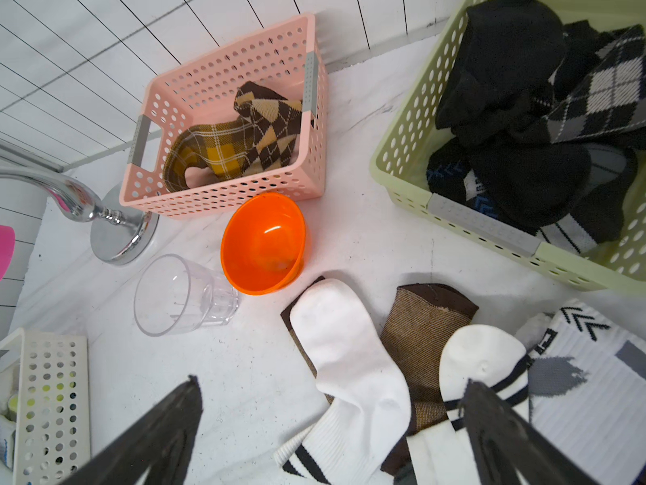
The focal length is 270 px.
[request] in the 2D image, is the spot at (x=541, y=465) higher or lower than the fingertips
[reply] Lower
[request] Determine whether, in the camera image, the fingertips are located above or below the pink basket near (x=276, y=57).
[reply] Below
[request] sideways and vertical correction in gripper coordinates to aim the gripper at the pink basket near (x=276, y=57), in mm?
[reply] Left by 84 millimetres, up by 135 millimetres
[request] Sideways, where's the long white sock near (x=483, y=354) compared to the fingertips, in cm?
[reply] Right by 12.3 centimetres
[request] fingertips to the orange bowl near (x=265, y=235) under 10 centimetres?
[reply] No
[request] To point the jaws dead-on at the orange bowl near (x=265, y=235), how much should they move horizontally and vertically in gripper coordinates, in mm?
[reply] Left by 87 millimetres, down by 59 millimetres
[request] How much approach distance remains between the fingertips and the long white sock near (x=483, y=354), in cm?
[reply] 9.8 centimetres
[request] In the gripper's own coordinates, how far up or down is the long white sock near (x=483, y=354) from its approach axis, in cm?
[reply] Down by 8.7 centimetres
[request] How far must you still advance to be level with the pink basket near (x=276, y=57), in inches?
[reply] 15.8 inches
